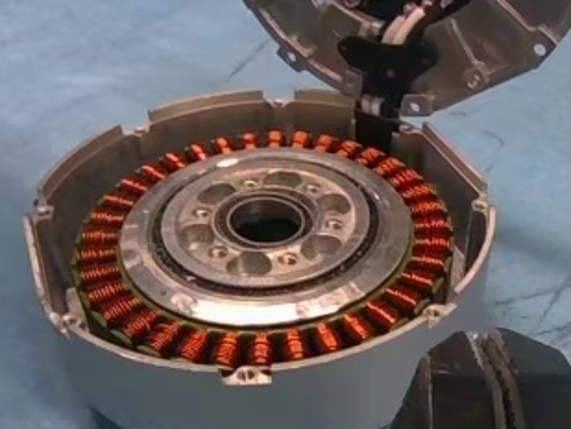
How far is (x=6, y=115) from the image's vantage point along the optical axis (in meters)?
0.250

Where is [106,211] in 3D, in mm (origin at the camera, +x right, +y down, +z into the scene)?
(-38, 0, 167)

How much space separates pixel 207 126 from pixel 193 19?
0.424 ft

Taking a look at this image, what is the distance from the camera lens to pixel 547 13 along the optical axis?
0.490ft

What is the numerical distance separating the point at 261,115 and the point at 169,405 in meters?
0.086

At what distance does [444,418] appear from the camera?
0.074 metres

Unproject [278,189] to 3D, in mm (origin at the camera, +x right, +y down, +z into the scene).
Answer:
(-1, -5, 167)

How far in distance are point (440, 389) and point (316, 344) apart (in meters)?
0.058

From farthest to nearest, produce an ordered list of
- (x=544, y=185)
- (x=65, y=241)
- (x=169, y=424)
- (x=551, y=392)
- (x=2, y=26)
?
(x=2, y=26) > (x=544, y=185) > (x=65, y=241) > (x=169, y=424) > (x=551, y=392)

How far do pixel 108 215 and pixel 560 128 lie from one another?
5.81 inches

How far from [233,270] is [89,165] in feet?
0.153

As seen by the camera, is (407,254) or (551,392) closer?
(551,392)

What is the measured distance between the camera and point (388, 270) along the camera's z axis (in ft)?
0.476

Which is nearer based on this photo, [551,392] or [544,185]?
[551,392]

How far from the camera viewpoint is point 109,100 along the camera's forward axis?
25.6 cm

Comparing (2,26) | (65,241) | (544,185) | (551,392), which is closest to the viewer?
(551,392)

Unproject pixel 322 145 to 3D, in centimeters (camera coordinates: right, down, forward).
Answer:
(0.9, -1.7, 18.3)

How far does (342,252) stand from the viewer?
5.82 inches

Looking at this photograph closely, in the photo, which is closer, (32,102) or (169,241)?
(169,241)

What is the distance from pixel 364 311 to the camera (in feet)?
0.457

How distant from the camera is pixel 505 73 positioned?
161 mm

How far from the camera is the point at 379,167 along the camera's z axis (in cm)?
17.4

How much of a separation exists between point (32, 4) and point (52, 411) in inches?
8.19
